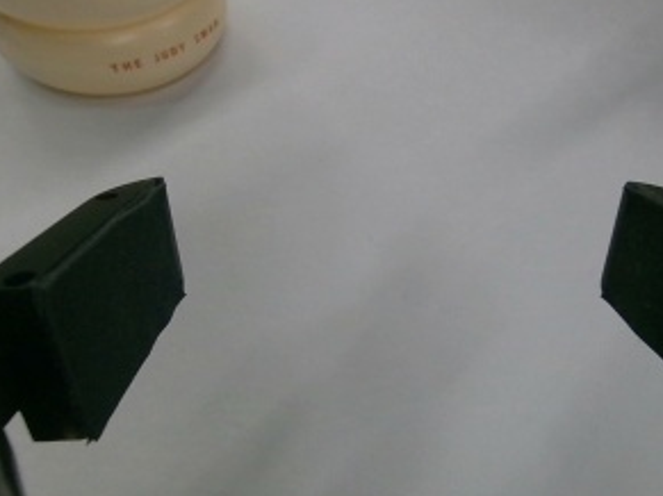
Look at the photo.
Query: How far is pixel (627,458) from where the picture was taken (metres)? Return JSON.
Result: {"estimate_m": 0.151}
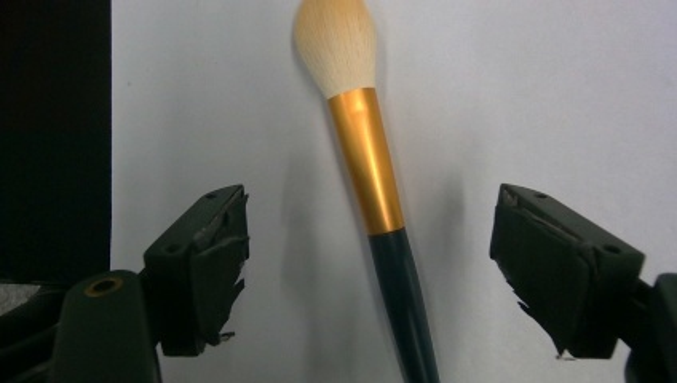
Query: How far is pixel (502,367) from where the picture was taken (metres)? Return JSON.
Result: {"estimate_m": 0.124}
